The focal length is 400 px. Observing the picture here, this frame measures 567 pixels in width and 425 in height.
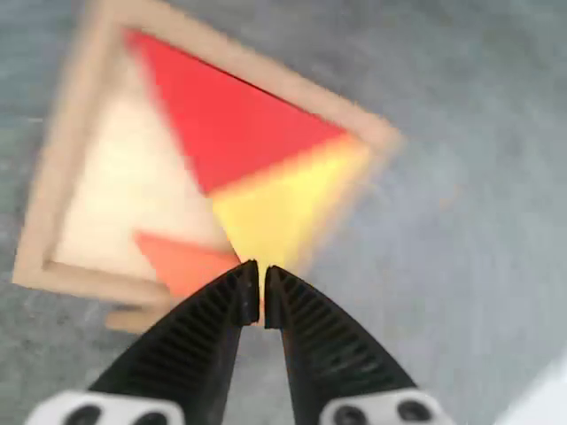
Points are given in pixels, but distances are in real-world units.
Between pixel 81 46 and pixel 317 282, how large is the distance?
144 millimetres

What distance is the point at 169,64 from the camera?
0.453ft

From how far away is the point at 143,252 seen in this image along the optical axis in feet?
0.567

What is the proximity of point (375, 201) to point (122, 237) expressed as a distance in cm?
11.3

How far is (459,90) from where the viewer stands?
0.549ft

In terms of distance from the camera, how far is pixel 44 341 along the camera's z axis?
0.610 ft

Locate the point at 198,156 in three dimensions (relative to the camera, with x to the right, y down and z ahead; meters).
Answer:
(-0.037, -0.022, 0.157)

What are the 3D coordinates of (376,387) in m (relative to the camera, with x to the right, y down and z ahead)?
(0.017, 0.035, 0.081)

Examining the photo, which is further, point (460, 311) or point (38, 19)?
point (460, 311)

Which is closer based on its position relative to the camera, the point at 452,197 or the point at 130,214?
the point at 130,214

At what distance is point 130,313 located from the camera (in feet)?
0.622

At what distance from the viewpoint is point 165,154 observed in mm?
155

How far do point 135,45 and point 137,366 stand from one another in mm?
103

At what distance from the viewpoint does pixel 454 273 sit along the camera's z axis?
22.8 centimetres

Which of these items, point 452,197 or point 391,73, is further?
point 452,197

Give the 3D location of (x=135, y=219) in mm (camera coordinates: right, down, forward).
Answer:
(-64, 3, 164)

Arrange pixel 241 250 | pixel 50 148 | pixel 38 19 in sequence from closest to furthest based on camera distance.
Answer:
pixel 38 19 → pixel 50 148 → pixel 241 250

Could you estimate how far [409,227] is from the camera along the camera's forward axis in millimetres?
202

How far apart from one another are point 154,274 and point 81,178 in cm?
5.3

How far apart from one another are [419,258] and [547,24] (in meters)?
0.119

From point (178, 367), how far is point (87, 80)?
0.102 m

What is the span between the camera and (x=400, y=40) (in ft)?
0.494

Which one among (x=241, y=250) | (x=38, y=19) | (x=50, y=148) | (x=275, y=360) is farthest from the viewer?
(x=275, y=360)
